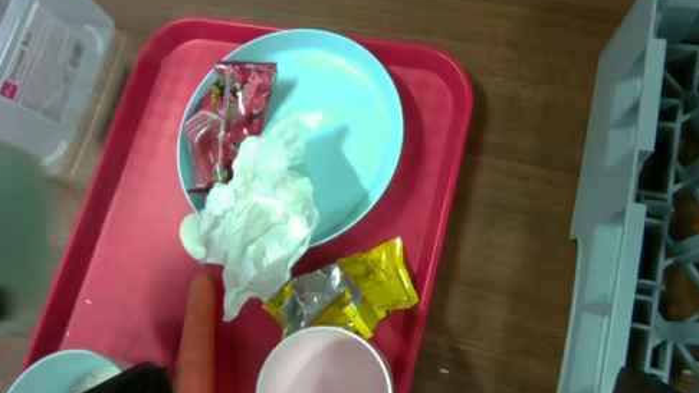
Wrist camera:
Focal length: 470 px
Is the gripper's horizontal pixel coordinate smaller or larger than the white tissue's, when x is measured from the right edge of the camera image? smaller
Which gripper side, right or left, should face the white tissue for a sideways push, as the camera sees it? left
